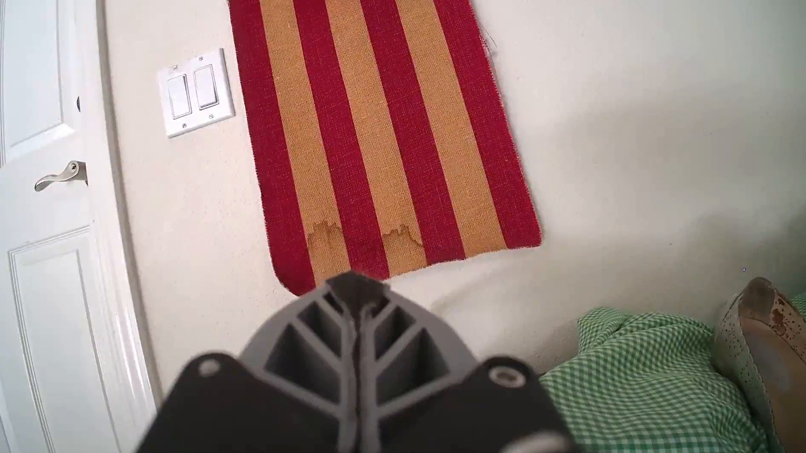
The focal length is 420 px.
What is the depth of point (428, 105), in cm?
55.1
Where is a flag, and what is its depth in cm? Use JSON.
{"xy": [390, 169], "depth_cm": 55.1}
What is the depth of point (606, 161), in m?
0.504
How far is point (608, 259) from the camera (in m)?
0.489
